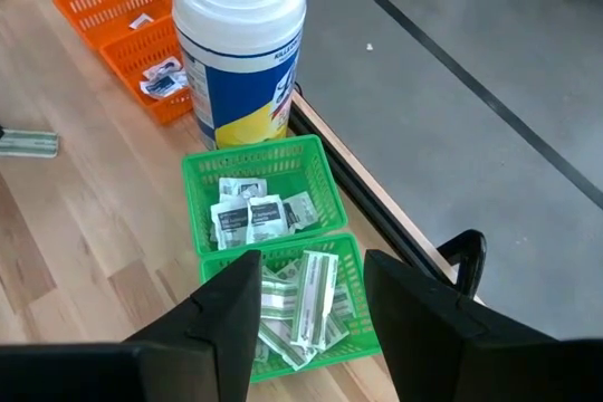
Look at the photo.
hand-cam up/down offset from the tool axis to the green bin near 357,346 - Down: 18.3cm.
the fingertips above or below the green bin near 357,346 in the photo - Above.
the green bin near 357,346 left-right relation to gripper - Right.
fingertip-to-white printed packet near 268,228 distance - 28.4cm.
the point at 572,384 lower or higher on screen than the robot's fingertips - Lower.
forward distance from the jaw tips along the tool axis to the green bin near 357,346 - 16.2cm.
